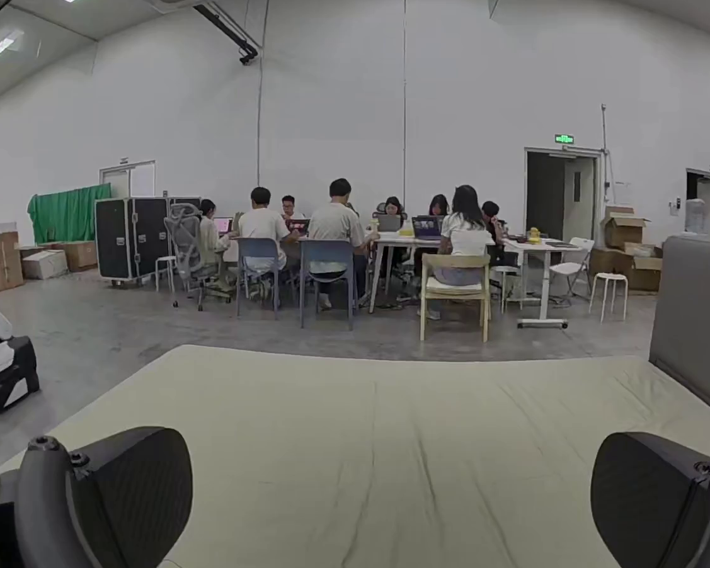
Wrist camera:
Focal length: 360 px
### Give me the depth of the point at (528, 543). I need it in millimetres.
About 494 millimetres.

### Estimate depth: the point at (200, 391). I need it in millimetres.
About 1107 millimetres.

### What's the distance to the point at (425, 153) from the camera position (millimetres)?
About 5613 millimetres.

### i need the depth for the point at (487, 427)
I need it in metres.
About 0.879 metres.

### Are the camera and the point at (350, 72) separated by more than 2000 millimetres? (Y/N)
Y.

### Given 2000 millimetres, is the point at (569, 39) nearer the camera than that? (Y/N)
N.

